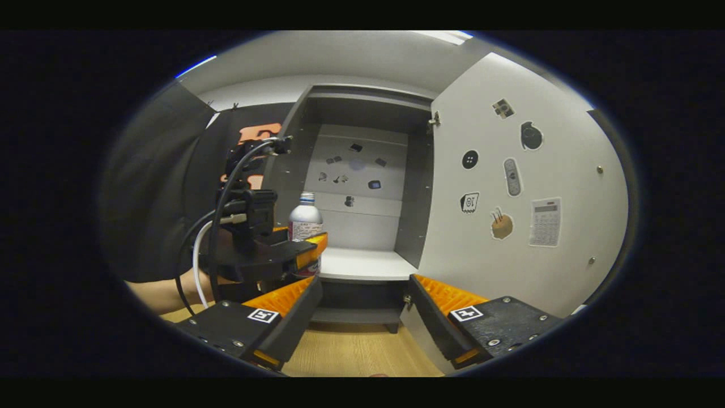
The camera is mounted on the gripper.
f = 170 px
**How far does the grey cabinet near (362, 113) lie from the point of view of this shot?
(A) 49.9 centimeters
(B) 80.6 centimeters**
(A) 49.9 centimeters

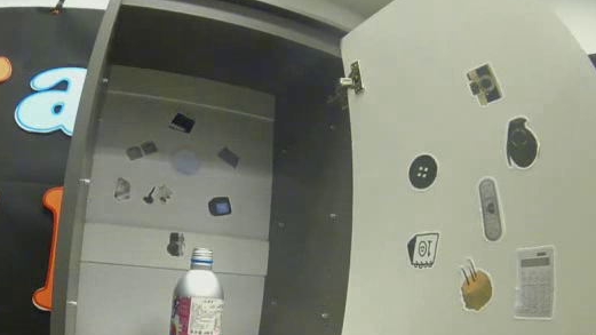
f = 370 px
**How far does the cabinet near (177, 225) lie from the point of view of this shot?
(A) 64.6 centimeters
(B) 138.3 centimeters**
(A) 64.6 centimeters

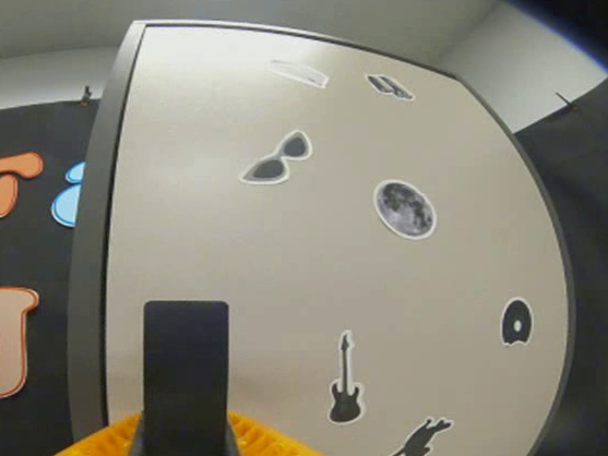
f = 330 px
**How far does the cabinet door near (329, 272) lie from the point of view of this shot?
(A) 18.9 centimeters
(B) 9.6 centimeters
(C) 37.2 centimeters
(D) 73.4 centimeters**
(A) 18.9 centimeters

